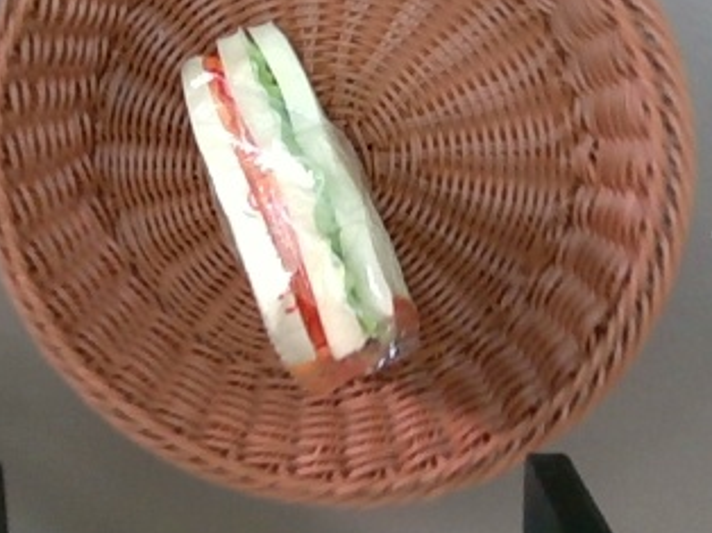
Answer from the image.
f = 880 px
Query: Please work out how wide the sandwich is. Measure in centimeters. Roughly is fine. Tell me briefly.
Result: Best guess: 5 cm.
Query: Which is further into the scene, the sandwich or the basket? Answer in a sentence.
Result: The basket, it's more distant.
